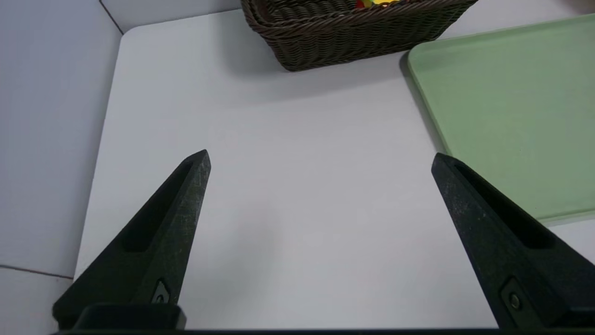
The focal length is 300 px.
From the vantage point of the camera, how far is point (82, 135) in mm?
376

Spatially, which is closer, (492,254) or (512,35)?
(492,254)

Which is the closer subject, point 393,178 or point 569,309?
point 569,309

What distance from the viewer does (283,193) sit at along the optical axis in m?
0.341

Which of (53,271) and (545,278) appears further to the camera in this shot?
(53,271)

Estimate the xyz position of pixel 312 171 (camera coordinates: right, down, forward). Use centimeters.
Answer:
(1.8, 0.2, 35.1)

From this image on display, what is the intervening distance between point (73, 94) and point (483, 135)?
1.654 feet

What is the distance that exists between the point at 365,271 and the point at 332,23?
0.260m

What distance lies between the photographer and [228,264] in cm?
30.9

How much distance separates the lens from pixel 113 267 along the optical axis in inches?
2.74

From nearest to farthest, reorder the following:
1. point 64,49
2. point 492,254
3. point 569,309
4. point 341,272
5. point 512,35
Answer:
point 569,309
point 492,254
point 341,272
point 64,49
point 512,35

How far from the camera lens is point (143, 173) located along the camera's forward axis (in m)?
0.369

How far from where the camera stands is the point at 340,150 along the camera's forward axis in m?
0.361

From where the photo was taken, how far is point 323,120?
0.384m

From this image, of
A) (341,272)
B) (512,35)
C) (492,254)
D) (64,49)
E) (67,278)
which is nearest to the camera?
(492,254)

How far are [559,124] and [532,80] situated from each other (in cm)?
7.1

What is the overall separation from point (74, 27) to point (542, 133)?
1.969ft

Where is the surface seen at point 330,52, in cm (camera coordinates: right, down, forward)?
(4.4, -15.3, 39.1)

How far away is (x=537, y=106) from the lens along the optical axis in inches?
14.25

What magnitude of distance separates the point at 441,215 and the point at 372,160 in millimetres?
94

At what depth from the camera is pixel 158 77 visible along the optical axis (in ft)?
1.467

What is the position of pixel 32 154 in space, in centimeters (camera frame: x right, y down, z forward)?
(-26.9, -1.5, 30.1)

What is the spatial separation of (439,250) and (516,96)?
231 millimetres
